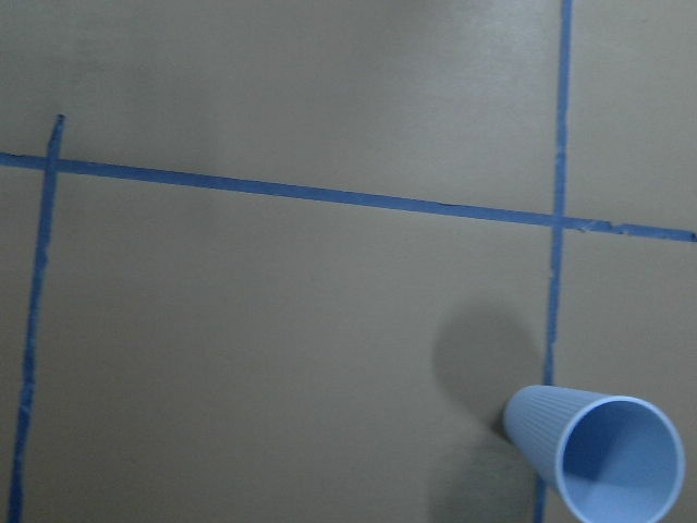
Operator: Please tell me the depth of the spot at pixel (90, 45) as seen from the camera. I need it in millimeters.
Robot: 385 mm
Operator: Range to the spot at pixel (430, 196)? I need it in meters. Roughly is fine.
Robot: 0.41 m
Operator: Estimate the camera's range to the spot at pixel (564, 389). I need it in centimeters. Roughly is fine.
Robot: 37 cm
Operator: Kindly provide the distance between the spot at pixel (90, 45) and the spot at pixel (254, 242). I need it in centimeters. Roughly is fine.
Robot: 19 cm
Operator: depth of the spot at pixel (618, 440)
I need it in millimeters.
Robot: 357 mm
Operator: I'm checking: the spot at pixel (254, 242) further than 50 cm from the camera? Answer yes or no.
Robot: no
